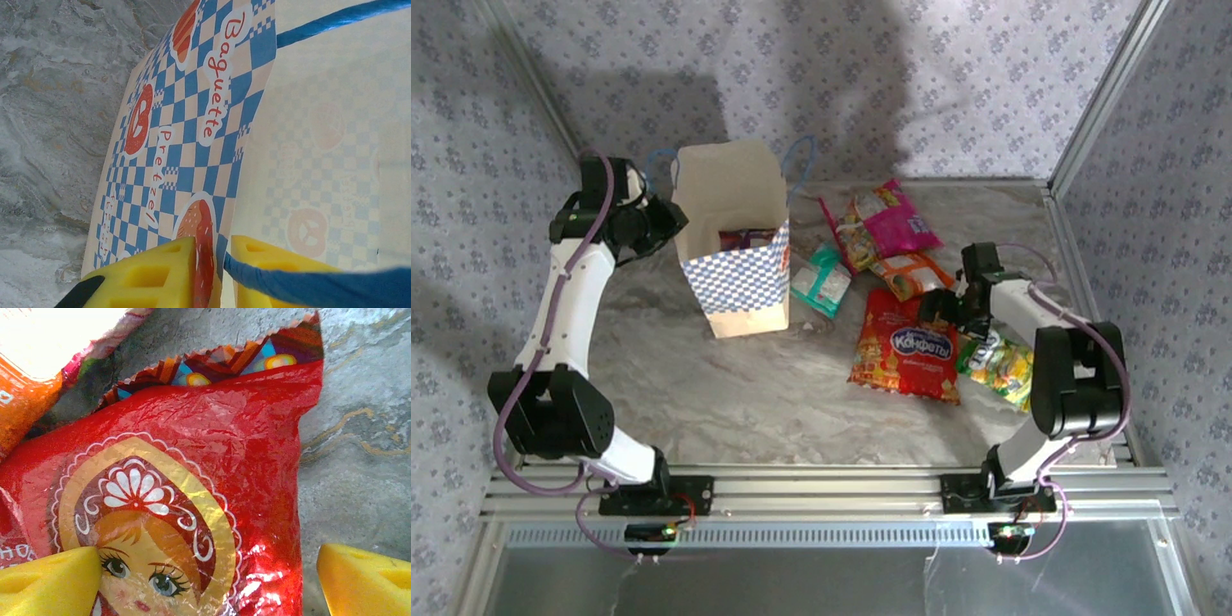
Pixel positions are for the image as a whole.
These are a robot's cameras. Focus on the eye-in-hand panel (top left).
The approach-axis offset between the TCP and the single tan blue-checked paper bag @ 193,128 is 4.4 cm.
